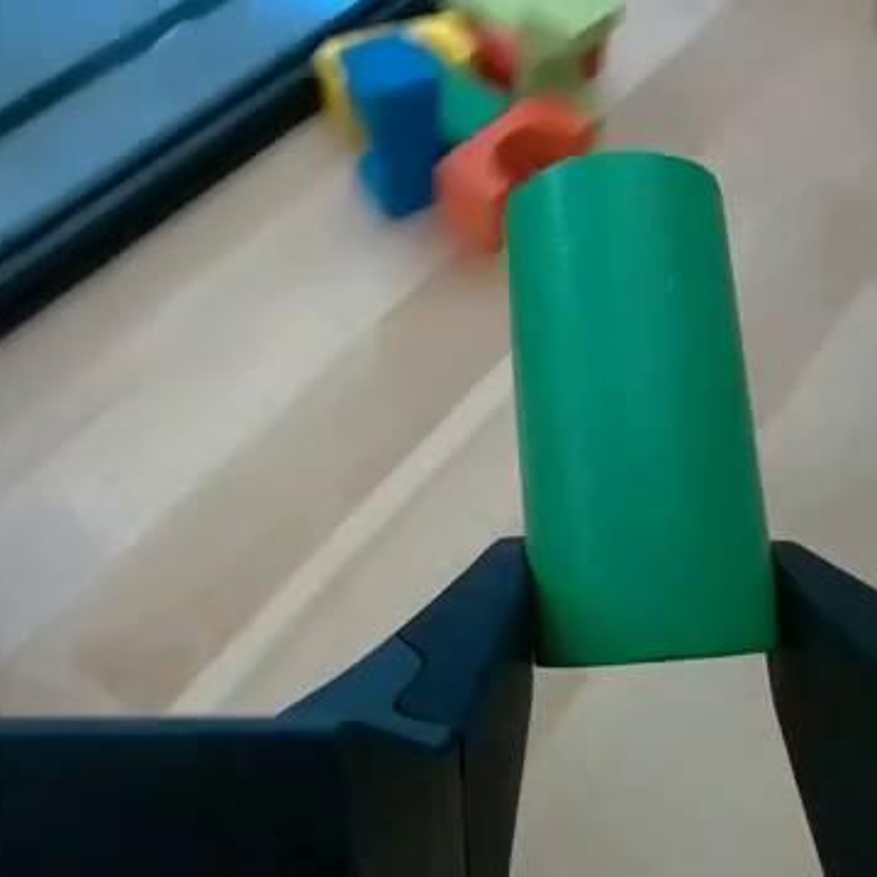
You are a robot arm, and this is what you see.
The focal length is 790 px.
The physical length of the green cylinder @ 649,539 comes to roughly 61 mm.
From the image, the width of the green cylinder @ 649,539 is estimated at 29 mm.
